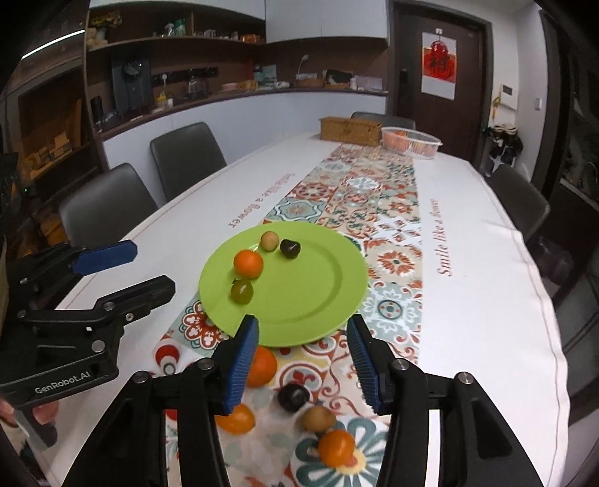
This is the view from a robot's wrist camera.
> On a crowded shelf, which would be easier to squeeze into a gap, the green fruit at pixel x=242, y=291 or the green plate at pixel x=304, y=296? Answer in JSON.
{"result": "the green fruit"}
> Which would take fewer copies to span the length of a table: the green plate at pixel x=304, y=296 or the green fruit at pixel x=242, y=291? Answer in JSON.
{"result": "the green plate"}
